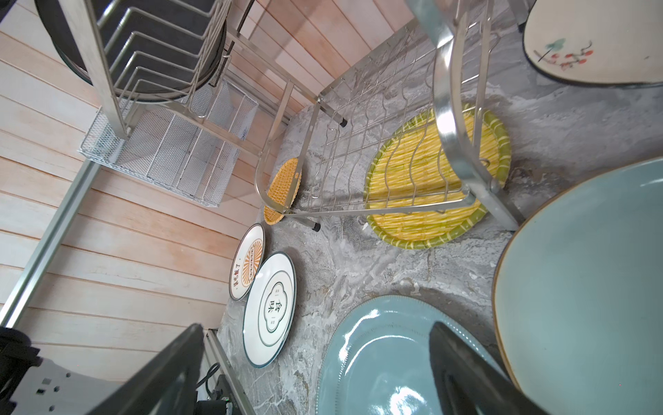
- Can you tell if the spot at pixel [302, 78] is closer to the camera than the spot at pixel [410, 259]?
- no
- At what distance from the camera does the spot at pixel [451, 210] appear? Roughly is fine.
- about 25 cm
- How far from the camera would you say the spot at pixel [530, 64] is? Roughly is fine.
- about 23 cm
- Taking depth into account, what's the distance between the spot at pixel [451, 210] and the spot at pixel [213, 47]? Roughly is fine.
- about 31 cm
